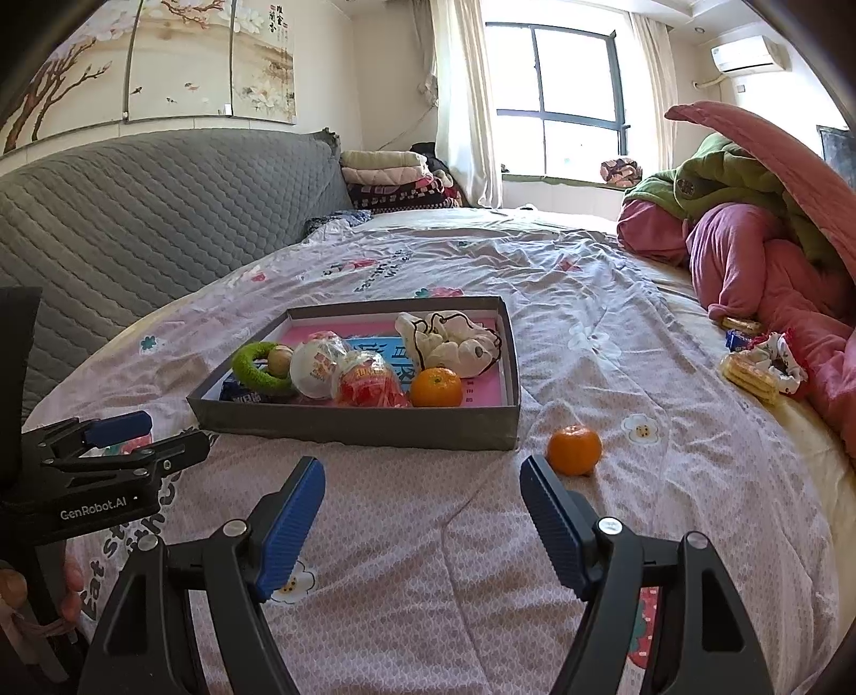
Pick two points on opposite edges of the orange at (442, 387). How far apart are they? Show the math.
Physical span ≈ 3.9 cm
Endpoints: (410, 387), (462, 387)
Span in pixels = 462 - 410 = 52 px
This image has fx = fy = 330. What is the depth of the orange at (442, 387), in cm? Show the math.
Distance from the camera = focal length × physical span / span in pixels = 330 × 3.9 / 52 = 24.8 cm
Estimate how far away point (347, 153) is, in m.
1.66
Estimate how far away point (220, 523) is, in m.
0.18
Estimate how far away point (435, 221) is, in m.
1.25
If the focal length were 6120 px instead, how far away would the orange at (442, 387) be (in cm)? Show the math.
Distance from the camera = focal length × physical span / span in pixels = 6120 × 3.9 / 52 = 459.0 cm
